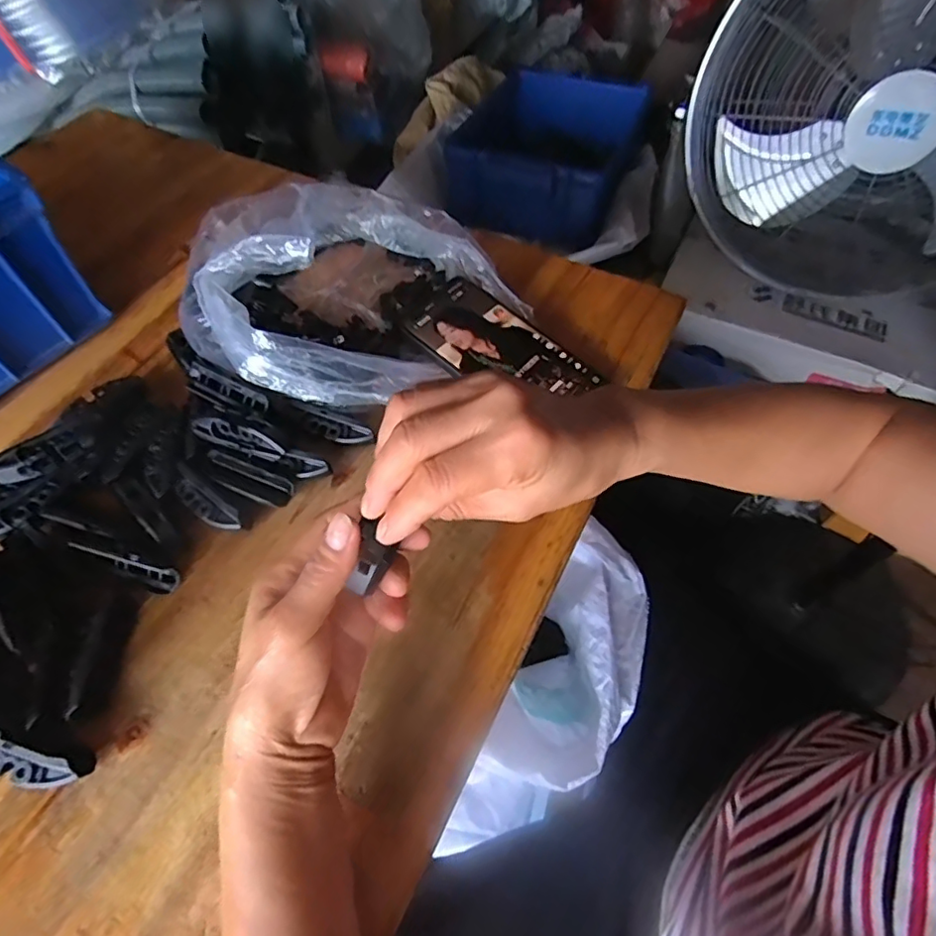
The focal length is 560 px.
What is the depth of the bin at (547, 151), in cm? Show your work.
Opposite edges: (443, 147), (640, 146)
Actual size ≈ 34.4 cm
Size in pixels = √((640 - 443)² + (147 - 146)²) = 197 px
Depth = focal length · actual size / size in pixels = 560 · 34.4 / 197 = 97.8 cm
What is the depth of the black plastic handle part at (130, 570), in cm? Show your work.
Opposite edges: (66, 543), (179, 585)
Actual size ≈ 7.4 cm
Size in pixels = √((179 - 66)² + (585 - 543)²) = 121 px
Depth = focal length · actual size / size in pixels = 560 · 7.4 / 121 = 34.2 cm
